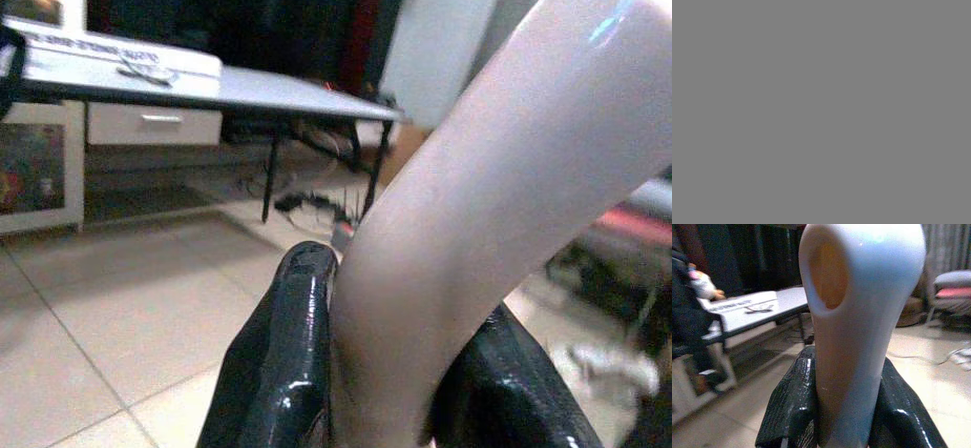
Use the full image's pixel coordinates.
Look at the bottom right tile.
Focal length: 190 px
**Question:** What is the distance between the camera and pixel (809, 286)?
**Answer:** 2.4 in

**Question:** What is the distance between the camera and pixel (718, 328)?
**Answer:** 22.0 in

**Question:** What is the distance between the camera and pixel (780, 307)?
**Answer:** 33.0 in

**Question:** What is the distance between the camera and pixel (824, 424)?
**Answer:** 2.5 in

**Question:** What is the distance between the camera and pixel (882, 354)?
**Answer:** 2.1 in

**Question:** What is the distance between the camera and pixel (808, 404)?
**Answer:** 2.2 in

